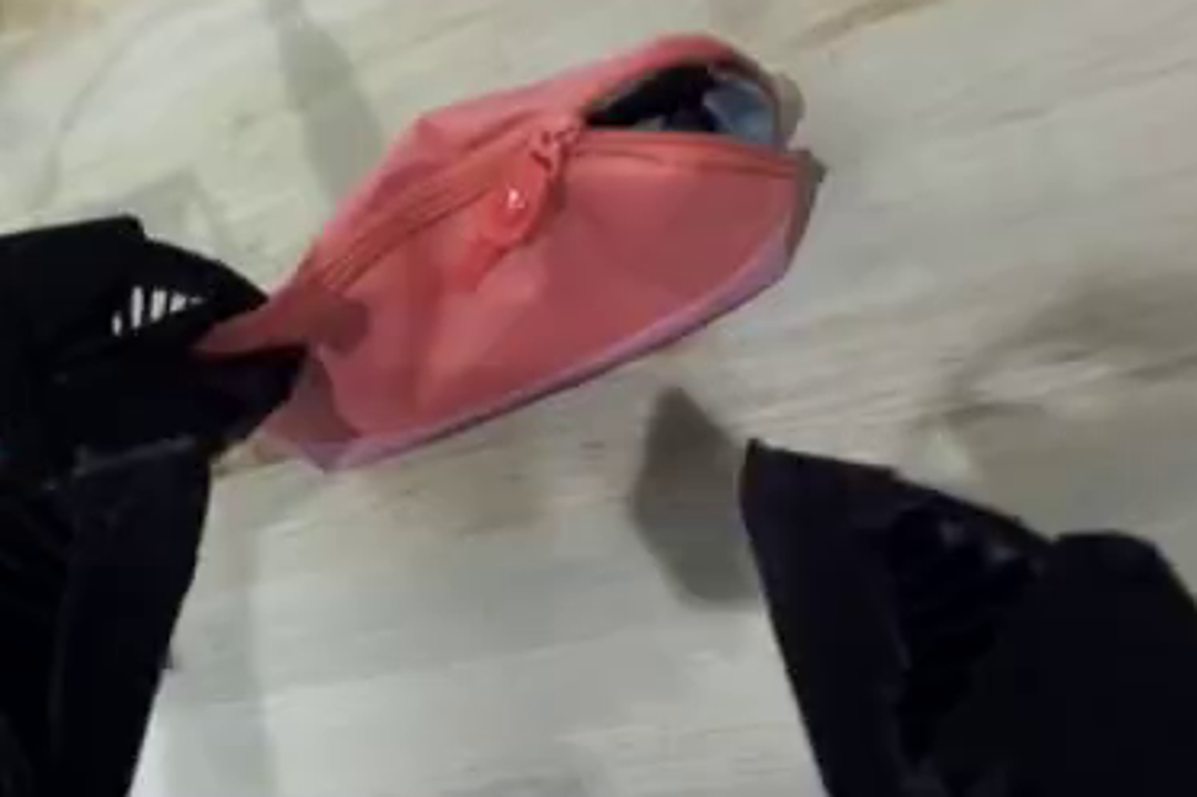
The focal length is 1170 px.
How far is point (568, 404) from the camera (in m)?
0.432
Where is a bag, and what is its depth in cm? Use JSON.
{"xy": [574, 212], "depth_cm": 35.8}
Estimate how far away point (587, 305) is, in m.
0.383
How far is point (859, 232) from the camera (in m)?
0.389
